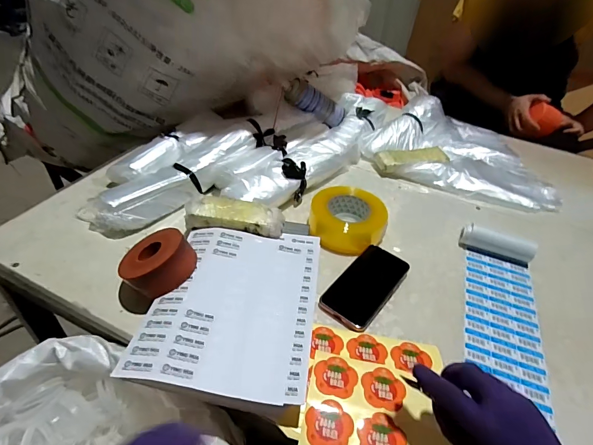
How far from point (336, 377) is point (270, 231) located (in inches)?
9.63

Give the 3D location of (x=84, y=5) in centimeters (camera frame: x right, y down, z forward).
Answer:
(-42.3, -43.2, 72.8)

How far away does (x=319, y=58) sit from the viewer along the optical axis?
91.9 cm

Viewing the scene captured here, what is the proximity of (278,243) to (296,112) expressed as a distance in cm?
42.2

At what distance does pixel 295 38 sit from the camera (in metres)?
0.762

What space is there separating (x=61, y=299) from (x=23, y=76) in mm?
749

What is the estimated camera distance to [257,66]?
82.2cm

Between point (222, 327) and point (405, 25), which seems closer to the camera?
point (222, 327)

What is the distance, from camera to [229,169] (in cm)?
72.1

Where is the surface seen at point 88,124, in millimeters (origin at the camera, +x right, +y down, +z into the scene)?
(-519, -244, 911)

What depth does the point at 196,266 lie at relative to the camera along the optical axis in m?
0.534

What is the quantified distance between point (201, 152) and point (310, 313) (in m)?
0.410

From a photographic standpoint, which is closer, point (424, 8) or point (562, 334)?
point (562, 334)

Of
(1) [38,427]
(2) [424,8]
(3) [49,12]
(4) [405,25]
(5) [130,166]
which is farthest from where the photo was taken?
(4) [405,25]

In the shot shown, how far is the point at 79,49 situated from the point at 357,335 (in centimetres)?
81.9

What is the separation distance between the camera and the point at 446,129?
39.12 inches

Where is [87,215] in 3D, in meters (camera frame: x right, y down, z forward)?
(-0.373, -0.012, 0.652)

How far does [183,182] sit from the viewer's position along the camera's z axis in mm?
687

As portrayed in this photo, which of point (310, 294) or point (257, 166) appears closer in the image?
point (310, 294)

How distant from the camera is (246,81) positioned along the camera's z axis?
85.3 cm

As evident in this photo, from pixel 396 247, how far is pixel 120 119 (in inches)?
28.04

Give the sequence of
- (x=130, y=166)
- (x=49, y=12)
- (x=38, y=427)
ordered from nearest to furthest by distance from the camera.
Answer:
(x=38, y=427), (x=130, y=166), (x=49, y=12)

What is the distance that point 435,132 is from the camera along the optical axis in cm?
96.5
